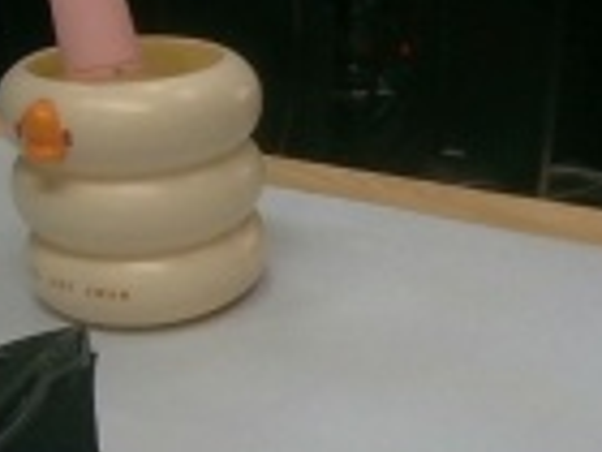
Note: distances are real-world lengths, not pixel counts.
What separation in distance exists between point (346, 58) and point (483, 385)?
1.65 metres

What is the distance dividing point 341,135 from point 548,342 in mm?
1592

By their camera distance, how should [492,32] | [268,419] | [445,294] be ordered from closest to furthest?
[268,419] → [445,294] → [492,32]

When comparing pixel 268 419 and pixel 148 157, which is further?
pixel 148 157

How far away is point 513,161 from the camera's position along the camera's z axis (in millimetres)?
1909

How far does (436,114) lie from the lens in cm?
227.1

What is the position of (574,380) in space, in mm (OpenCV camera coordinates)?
(101, 57, 335)

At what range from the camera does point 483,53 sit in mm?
1997

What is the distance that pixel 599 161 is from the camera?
2042 mm

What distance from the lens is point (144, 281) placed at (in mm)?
368

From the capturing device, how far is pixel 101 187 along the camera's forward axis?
0.35 meters

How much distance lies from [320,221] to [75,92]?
17.1 cm

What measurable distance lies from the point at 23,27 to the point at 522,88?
3.036 ft

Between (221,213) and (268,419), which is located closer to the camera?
(268,419)

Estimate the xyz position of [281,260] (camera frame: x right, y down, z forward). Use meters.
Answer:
(-0.008, 0.017, 0.442)

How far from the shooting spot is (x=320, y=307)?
0.40m

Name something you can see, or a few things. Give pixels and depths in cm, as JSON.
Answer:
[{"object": "holder", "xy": [131, 187], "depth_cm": 35.5}]

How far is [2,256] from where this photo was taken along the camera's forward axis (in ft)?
1.49
